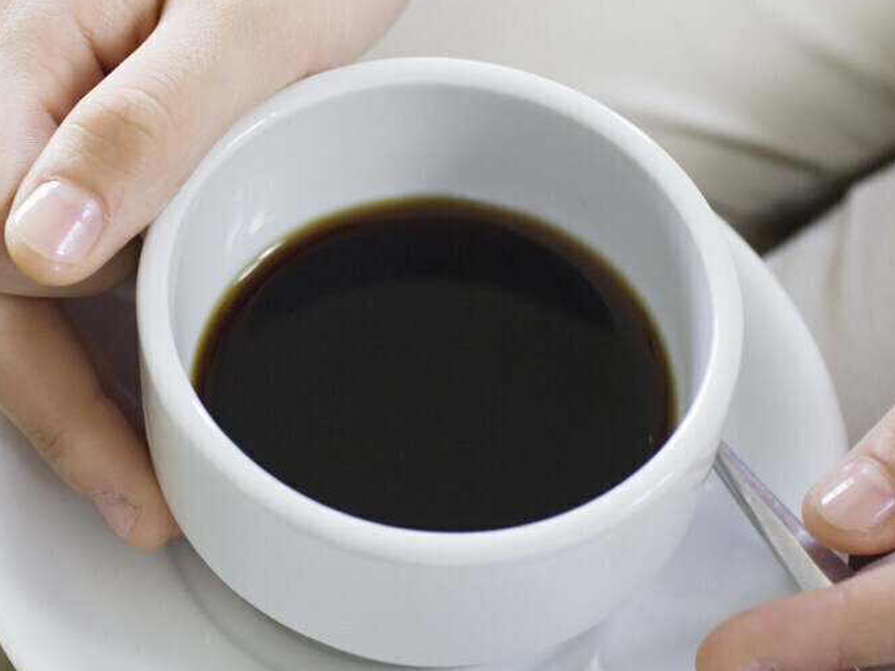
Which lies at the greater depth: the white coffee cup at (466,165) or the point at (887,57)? The point at (887,57) sits farther back.
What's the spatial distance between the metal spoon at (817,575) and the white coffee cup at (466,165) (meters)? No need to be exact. approx 0.09 m
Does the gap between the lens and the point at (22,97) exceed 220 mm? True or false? True.
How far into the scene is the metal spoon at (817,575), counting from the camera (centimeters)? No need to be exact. Around 42 cm.
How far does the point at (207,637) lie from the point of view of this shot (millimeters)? The camera is 429 mm from the point at (207,637).
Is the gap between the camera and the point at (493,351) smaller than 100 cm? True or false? True.
